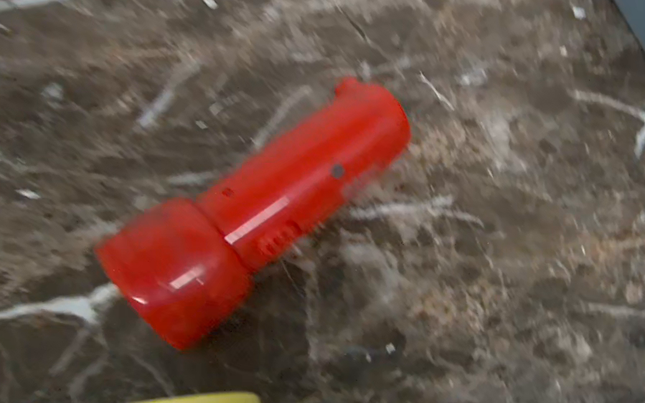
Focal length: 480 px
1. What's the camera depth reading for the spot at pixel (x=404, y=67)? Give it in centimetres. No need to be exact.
about 25 cm
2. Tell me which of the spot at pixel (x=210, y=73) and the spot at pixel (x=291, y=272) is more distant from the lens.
the spot at pixel (x=210, y=73)
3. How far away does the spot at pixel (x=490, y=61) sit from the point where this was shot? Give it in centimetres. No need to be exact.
about 25 cm
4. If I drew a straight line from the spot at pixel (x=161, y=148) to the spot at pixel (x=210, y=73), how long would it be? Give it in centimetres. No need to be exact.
about 4 cm
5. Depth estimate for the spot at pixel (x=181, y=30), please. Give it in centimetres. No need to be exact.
about 28 cm
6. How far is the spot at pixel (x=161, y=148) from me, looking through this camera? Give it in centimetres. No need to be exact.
about 25 cm
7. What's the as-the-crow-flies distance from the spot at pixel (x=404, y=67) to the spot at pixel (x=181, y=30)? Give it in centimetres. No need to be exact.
about 12 cm
